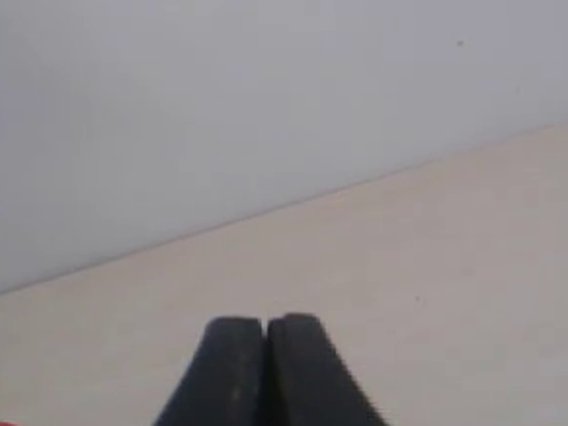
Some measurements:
[request] What's the 3D distance point 367,425 to point 147,167 in inches? A rough figure will do.
[reply] My estimate is 23in.
[request] Work out how far point 434,354 is from point 59,378. Answer in inches. A rough figure will do.
[reply] My estimate is 9in.
[request] Between point 202,325 and point 446,77, what's the distance in inches? A rough figure will do.
[reply] About 9in apart.
